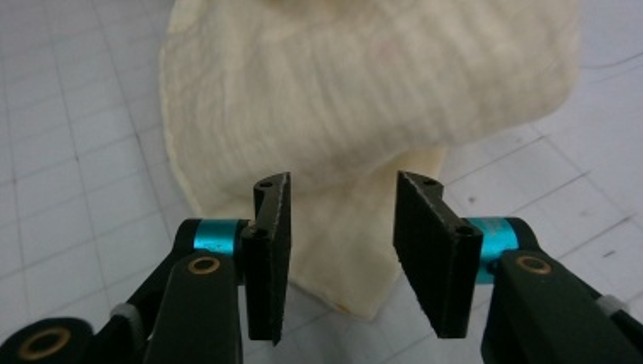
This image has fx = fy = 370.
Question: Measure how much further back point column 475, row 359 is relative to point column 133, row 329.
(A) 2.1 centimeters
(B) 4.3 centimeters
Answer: (B) 4.3 centimeters

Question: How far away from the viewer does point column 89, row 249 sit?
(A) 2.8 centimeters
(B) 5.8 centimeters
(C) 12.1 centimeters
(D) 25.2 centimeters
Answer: (C) 12.1 centimeters

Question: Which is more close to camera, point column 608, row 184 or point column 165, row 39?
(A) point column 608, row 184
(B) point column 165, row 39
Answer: (A) point column 608, row 184

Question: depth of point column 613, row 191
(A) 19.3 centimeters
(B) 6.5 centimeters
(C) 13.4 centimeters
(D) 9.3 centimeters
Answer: (C) 13.4 centimeters

